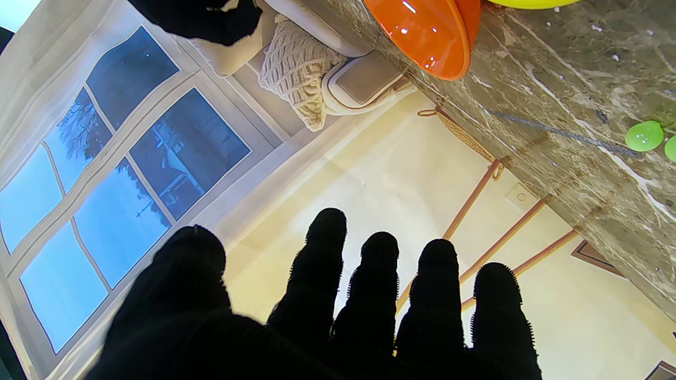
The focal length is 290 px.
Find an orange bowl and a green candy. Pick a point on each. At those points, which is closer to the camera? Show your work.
Orange bowl: pixel (430, 27), depth ≈ 26.4 cm
Green candy: pixel (644, 136), depth ≈ 18.6 cm
Compare the depths: 18.6 < 26.4
Answer: green candy
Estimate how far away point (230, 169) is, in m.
0.568
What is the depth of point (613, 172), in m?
0.260
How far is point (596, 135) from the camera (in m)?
0.243
